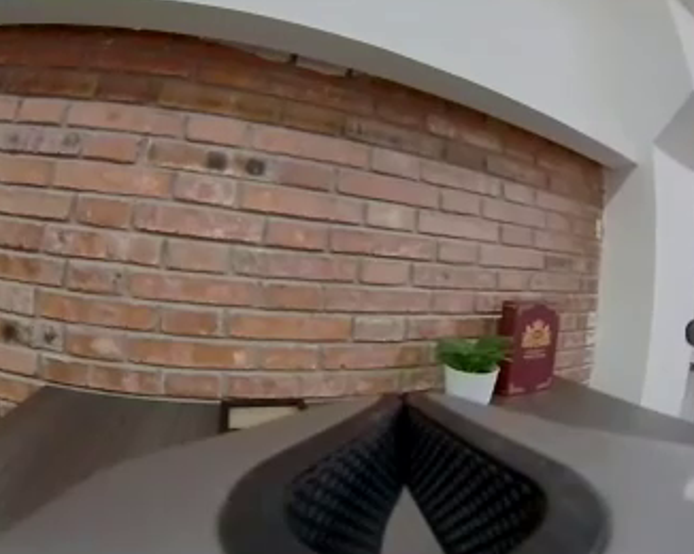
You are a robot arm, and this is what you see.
**Which lies at the greater depth: pixel (150,444) or pixel (96,233)?**
Pixel (96,233), it's more distant.

**Which lies at the greater depth: pixel (518,369) or pixel (209,197)?**
Pixel (518,369), it's more distant.

**Which lies at the greater depth: pixel (673,371) or pixel (296,256)?**
Pixel (673,371), it's more distant.

